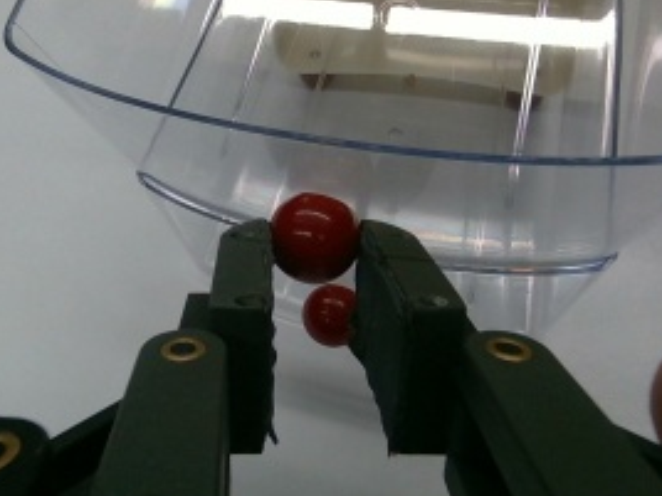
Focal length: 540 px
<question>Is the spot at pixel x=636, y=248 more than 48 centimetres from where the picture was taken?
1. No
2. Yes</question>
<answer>1</answer>
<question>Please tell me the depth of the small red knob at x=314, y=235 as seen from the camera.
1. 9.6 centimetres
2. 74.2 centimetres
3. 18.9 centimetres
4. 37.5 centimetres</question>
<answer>1</answer>
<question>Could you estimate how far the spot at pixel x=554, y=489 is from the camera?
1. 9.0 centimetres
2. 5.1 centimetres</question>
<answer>2</answer>
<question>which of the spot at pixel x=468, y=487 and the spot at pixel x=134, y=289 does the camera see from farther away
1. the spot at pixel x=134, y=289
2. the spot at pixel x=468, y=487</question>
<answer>1</answer>
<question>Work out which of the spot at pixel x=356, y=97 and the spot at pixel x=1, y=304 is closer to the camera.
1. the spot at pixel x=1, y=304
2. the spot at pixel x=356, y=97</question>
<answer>1</answer>
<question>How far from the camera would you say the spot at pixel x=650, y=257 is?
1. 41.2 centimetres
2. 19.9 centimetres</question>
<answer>2</answer>
